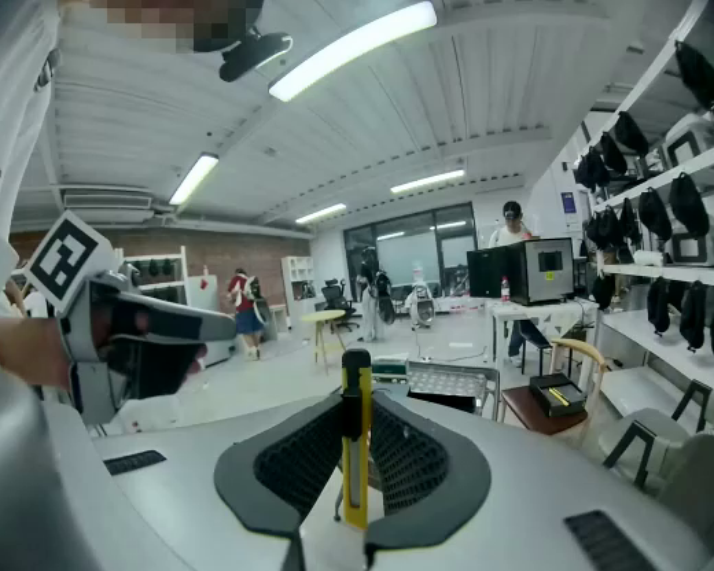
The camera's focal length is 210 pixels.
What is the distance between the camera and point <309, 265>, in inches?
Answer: It's 228.2 inches away.
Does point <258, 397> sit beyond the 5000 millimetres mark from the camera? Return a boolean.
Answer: False
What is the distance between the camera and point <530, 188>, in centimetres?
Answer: Roughly 349.0 centimetres.
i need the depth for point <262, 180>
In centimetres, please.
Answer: I'd say 302.1 centimetres.
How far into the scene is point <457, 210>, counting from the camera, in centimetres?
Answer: It's roughly 449.4 centimetres from the lens.
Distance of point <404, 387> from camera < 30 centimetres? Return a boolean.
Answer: False
